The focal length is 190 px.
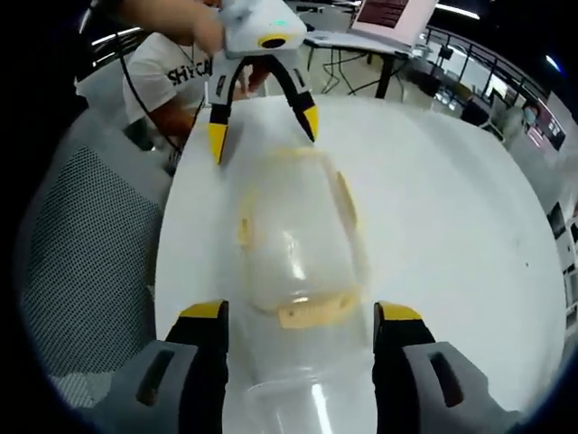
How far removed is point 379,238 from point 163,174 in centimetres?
28.7

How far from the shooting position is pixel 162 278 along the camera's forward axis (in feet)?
0.51

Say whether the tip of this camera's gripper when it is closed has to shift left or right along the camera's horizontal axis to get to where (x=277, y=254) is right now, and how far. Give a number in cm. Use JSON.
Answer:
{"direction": "left", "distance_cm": 2.9}

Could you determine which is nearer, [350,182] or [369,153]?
[350,182]

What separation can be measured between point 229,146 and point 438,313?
33.7cm

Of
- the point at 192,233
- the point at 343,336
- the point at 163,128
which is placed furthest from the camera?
the point at 163,128

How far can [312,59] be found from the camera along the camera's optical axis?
2.099 feet

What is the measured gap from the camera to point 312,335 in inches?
5.36

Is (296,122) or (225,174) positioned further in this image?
(296,122)

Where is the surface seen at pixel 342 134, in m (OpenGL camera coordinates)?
(0.074, 0.137, -0.278)

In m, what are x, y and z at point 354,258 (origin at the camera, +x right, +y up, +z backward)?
(0.055, -0.036, -0.173)

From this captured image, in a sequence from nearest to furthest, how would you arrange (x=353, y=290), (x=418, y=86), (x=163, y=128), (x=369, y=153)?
(x=353, y=290) < (x=369, y=153) < (x=163, y=128) < (x=418, y=86)

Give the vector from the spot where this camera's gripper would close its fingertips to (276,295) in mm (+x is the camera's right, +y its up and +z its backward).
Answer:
(-28, -8, -26)

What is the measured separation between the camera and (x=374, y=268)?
168 mm

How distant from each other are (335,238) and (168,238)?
179 millimetres

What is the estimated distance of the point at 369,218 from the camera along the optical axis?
19.7cm

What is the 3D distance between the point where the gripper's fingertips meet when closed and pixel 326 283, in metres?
0.04

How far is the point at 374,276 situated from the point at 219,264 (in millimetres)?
146

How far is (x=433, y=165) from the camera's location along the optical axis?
259 millimetres

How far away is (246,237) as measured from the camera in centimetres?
18.1

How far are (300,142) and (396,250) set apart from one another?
0.631ft

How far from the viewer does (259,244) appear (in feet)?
0.58

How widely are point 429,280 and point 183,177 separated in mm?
323

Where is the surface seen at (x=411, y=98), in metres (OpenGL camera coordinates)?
(2.009, 2.136, -2.401)

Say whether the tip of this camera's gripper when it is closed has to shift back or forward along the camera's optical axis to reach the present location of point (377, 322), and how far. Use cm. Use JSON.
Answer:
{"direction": "back", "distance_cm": 3.9}

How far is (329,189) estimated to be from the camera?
215mm

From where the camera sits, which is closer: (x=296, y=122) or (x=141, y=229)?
(x=141, y=229)
